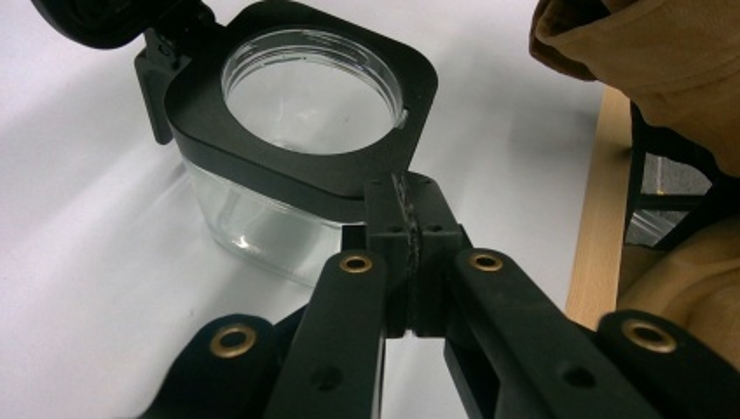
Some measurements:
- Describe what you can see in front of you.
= A clear container with a black rim and a hinged black top stands on a white surface, just beyond my black gripper, whose linkages have brass-coloured rings at the joints. Along the right side there is a light wooden edge, with brown fabric beside it.
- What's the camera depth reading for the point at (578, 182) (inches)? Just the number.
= 10.4
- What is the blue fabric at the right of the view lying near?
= The fabric is brown, not blue; it's near the wooden table edge.
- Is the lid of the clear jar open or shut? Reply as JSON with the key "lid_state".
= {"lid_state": "open"}
